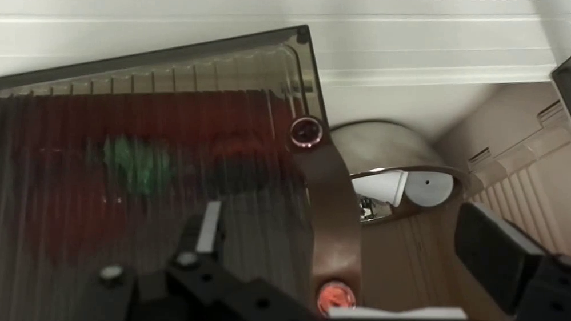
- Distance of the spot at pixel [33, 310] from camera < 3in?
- No
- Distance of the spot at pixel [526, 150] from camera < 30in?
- Yes
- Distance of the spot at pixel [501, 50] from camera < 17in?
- Yes
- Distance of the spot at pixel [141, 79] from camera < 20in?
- Yes
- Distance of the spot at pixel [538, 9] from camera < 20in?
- Yes
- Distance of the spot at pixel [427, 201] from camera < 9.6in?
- No
